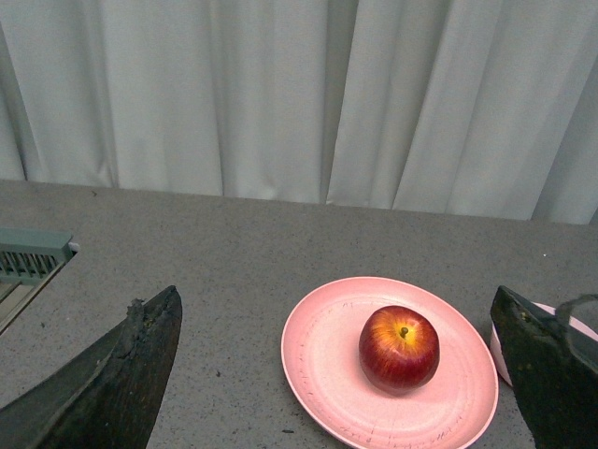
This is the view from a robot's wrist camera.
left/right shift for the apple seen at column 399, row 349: right 8.4 cm
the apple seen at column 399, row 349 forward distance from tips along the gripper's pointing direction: 16.4 cm
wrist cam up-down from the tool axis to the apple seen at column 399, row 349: down 20.1 cm
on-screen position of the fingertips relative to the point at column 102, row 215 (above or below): below
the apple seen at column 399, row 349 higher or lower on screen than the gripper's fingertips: lower
